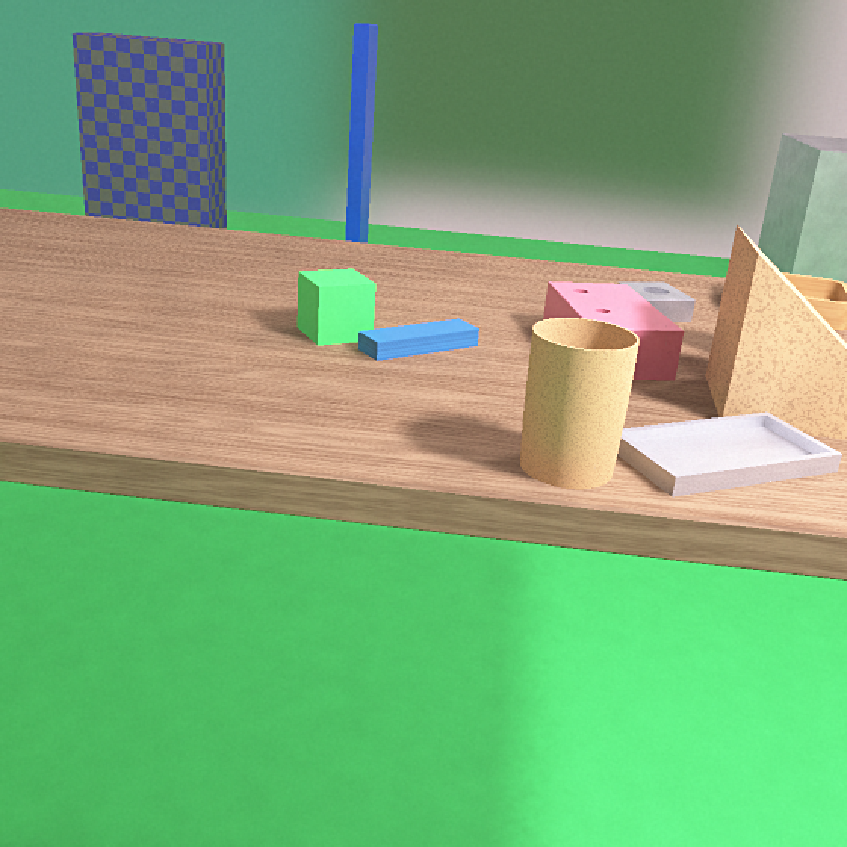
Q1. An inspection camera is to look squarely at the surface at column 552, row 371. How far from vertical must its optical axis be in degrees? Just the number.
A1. 90

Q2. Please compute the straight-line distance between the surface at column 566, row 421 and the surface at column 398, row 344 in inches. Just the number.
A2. 9

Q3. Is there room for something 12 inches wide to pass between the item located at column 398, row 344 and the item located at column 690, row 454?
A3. No.

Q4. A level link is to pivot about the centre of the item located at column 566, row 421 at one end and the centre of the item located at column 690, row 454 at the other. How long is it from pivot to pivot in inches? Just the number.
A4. 4

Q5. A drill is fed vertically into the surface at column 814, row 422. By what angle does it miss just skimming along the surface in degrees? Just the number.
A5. 0

